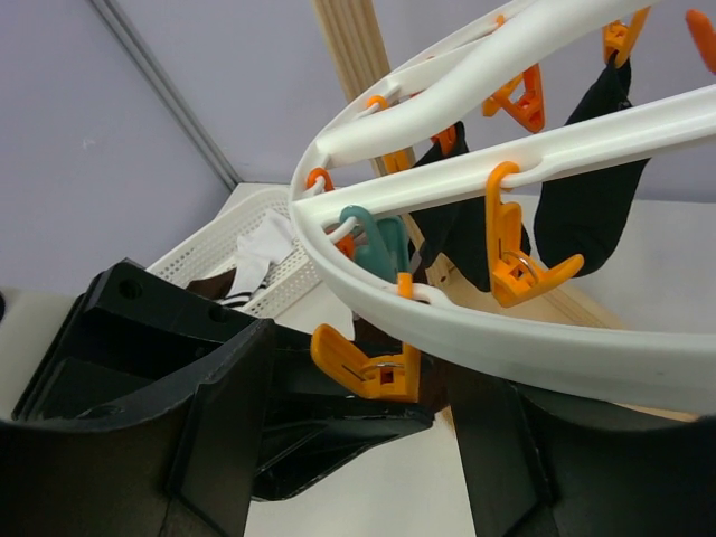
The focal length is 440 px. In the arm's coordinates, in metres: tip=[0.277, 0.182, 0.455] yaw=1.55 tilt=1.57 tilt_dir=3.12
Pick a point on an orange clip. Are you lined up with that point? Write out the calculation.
Orange clip: at (382, 377)
Spot straight below the gripper: (357, 330)
Offset right in the image ≈ 0.002 m
Offset up in the image ≈ -0.008 m
Image right, in the arm's axes = (cos(yaw), sin(yaw)) = (cos(1.55), sin(1.55)) = (0.021, 1.000)
Image up, in the arm's axes = (-sin(yaw), cos(yaw)) = (-1.000, 0.021)
Move = offset right · image right + offset up · image up = 0.002 · (0.021, 1.000) + (-0.008) · (-1.000, 0.021) = (0.008, 0.002) m
Goal = tip + move = (0.277, 0.182) + (0.008, 0.002) = (0.285, 0.184) m
Length of the move = √(0.008² + 0.002²) = 0.008 m
Lined up (within 0.02 m)? 0.008 < 0.02, so yes
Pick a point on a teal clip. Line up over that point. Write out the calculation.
Teal clip: at (384, 256)
Spot straight below the gripper: (357, 330)
Offset right in the image ≈ 0.010 m
Offset up in the image ≈ 0.032 m
Image right, in the arm's axes = (cos(yaw), sin(yaw)) = (cos(1.55), sin(1.55)) = (0.021, 1.000)
Image up, in the arm's axes = (-sin(yaw), cos(yaw)) = (-1.000, 0.021)
Move = offset right · image right + offset up · image up = 0.010 · (0.021, 1.000) + 0.032 · (-1.000, 0.021) = (-0.032, 0.011) m
Goal = tip + move = (0.277, 0.182) + (-0.032, 0.011) = (0.245, 0.193) m
Length of the move = √((-0.032)² + 0.011²) = 0.034 m
Lined up before the move (within 0.02 m)? 0.034 ≥ 0.02, so no
